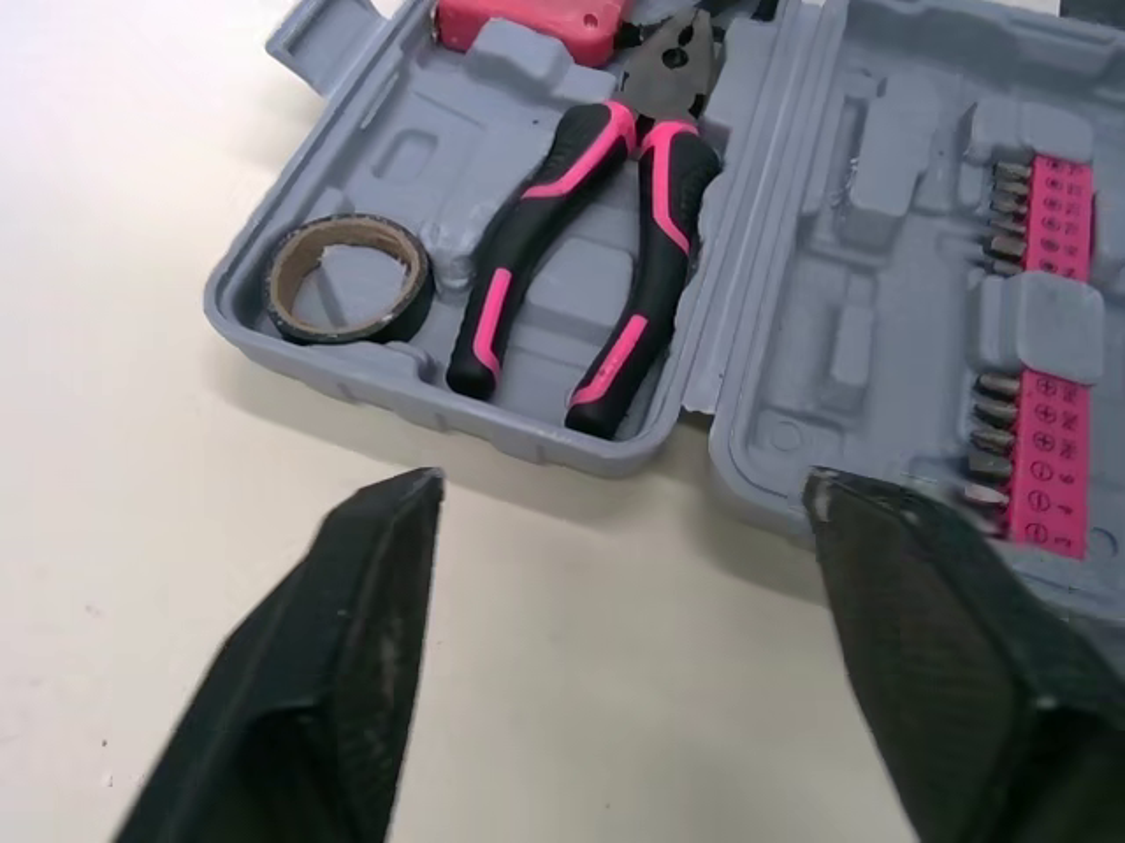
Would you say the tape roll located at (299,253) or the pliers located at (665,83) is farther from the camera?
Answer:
The pliers
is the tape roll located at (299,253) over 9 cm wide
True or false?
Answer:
False
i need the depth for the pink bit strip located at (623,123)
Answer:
0.195 m
